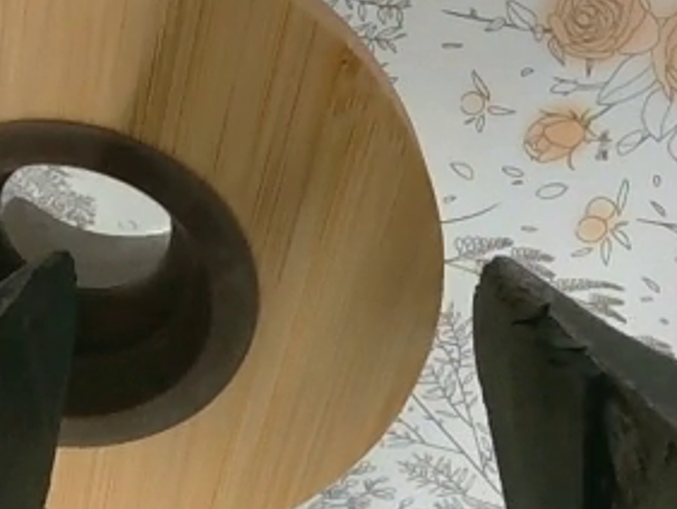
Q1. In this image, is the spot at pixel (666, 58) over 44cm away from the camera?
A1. no

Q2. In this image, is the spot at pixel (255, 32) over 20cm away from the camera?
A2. no

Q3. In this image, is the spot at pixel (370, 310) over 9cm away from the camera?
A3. yes

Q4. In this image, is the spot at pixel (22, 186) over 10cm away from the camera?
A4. yes

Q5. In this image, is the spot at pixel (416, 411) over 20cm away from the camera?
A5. yes

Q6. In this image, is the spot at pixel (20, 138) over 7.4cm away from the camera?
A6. yes

